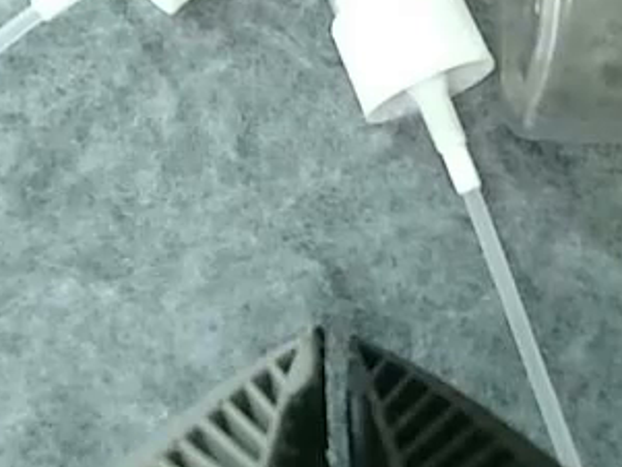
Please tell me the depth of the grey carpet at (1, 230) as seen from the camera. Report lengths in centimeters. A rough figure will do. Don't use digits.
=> Sixteen centimetres.
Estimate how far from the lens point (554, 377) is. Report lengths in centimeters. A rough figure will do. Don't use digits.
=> Fifteen centimetres.
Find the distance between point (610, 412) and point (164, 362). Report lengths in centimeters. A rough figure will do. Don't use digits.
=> Seven centimetres.
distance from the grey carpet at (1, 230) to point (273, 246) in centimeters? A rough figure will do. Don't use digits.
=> Four centimetres.
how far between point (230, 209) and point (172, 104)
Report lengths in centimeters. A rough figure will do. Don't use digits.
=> Two centimetres.
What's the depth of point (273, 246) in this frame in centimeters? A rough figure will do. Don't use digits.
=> Sixteen centimetres.
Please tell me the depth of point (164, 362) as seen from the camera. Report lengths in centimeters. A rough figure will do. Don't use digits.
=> Fifteen centimetres.
